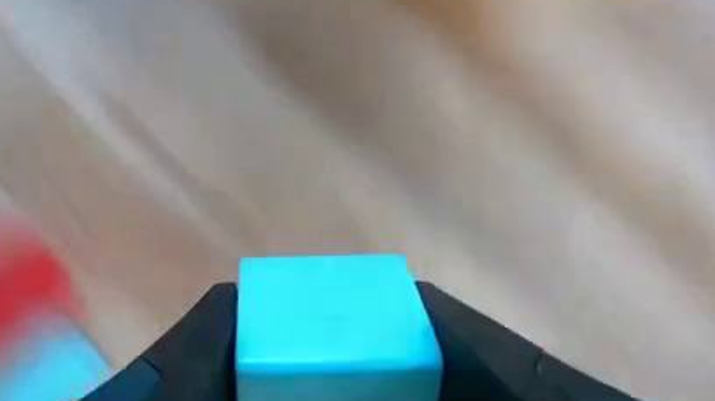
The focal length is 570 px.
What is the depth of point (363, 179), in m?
0.198
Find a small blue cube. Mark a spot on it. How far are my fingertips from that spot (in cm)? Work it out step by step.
Where the fingertips would meet: at (335, 307), depth ≈ 10.9 cm
Small blue cube: at (339, 354), depth ≈ 8.2 cm
Ahead = object depth − fingertip depth = 8.2 − 10.9 = -2.7 cm
Right of the fingertips ≈ -0.2 cm
Down from the fingertips ≈ 0.2 cm
Total distance = √(ahead² + right² + down²) = √((-2.7)² + (-0.2)² + 0.2²) = 2.7 cm
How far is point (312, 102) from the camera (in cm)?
19.8
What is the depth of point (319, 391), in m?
0.082
